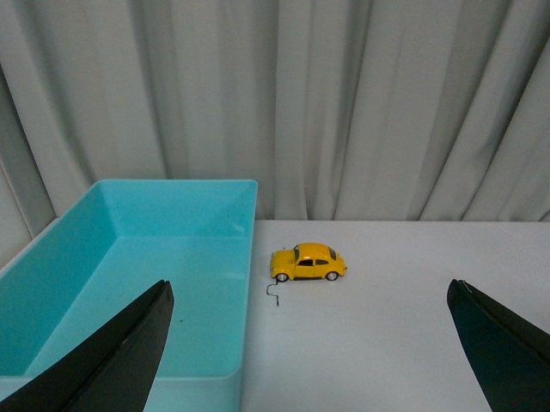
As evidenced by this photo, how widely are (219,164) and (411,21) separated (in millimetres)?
326

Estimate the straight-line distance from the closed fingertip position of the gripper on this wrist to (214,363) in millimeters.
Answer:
306

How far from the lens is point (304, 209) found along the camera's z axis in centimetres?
59.5

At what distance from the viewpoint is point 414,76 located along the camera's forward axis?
0.459 metres

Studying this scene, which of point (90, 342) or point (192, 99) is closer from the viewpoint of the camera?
point (90, 342)

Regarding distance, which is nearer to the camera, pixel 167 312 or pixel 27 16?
pixel 167 312

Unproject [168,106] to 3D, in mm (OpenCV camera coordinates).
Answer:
(-156, -152, 499)

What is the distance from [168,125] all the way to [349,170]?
0.947 feet

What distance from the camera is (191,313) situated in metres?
0.420

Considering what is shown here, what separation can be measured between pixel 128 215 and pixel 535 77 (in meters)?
0.617

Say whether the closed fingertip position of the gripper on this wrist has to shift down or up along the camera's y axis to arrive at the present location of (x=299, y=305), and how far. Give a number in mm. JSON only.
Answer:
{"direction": "down", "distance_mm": 101}

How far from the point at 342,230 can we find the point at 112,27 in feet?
1.455

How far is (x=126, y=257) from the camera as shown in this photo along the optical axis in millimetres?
515

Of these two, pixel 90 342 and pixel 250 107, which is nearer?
pixel 90 342

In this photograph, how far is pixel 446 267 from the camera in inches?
20.09

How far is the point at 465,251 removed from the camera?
54.2cm

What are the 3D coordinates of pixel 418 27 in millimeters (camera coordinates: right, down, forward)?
(179, -230, 425)

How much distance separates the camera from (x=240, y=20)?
1.414 ft

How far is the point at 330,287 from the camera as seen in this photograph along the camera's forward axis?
0.472 metres

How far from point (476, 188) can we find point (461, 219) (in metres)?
0.067

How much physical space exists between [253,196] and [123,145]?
0.684ft

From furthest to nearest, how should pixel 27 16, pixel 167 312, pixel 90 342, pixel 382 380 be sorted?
pixel 27 16 → pixel 382 380 → pixel 167 312 → pixel 90 342

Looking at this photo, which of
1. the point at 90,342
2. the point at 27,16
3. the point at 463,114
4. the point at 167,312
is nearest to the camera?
the point at 90,342

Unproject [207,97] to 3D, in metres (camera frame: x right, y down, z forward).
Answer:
(-0.094, -0.160, 0.481)

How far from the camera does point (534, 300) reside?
0.458 meters

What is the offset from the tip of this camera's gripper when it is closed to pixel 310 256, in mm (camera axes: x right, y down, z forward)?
(40, 40, 362)

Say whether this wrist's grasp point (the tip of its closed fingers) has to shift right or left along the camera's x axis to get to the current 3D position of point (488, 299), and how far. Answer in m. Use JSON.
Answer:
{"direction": "right", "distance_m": 0.047}
